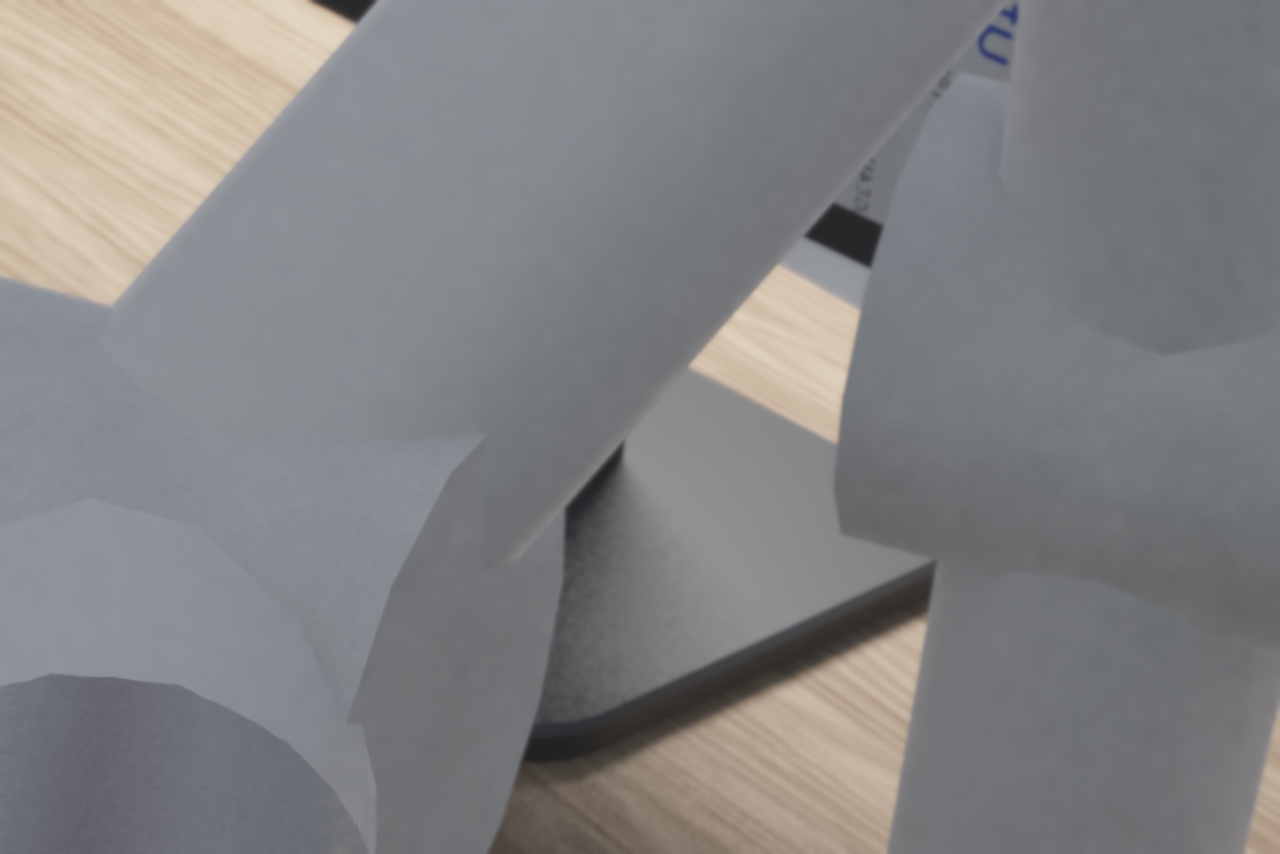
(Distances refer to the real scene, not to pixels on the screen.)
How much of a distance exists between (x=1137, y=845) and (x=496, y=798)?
14.0cm

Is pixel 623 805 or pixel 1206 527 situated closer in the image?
pixel 1206 527

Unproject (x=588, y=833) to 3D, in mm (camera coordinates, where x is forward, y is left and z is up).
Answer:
(709, 11, -86)

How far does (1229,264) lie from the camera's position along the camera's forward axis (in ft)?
1.62

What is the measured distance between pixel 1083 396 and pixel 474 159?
139 millimetres

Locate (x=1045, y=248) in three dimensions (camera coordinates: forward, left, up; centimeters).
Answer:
(50.7, -6.2, 2.7)

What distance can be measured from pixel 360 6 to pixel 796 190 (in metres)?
0.41

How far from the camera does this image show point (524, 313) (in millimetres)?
406

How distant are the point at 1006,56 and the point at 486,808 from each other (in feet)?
0.91

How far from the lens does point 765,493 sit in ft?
2.73

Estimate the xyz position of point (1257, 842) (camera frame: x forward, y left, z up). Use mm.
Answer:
(734, -136, -91)

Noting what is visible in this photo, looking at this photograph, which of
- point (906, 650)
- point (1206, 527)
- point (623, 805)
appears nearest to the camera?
point (1206, 527)

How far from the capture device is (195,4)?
1.12m

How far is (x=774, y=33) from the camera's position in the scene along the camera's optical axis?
15.95 inches

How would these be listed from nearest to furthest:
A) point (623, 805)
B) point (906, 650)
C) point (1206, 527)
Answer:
point (1206, 527), point (623, 805), point (906, 650)

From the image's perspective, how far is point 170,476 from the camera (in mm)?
401

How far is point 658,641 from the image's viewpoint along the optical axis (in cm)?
76.3

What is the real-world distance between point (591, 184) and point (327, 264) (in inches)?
1.32

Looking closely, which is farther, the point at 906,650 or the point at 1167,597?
the point at 906,650

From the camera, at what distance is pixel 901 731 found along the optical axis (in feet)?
2.49

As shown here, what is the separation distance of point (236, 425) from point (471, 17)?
57mm

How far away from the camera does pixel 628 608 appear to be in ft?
2.54
